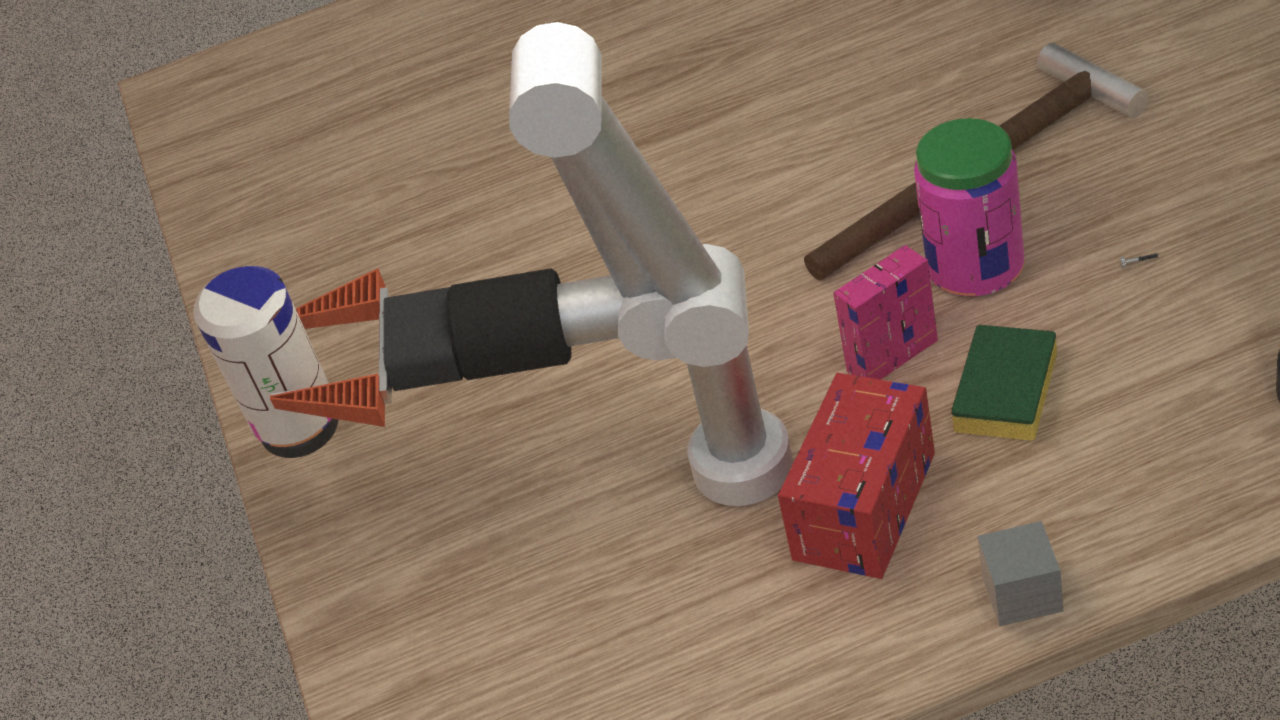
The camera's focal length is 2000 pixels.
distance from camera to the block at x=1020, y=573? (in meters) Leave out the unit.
1.37
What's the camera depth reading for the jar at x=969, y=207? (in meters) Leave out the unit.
1.56
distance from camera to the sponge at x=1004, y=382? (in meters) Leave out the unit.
1.53
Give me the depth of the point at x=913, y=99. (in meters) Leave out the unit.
1.83
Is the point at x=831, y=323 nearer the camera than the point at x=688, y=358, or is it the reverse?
point at x=688, y=358
